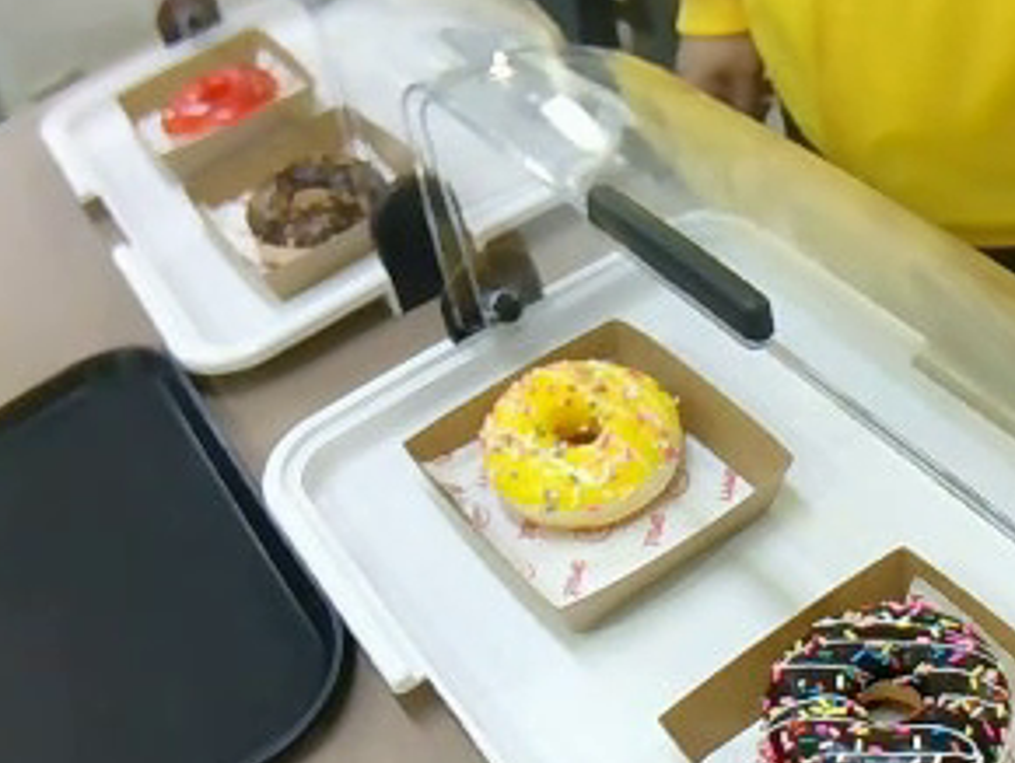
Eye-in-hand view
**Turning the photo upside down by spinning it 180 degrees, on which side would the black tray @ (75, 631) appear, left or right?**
right

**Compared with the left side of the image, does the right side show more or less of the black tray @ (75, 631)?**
less

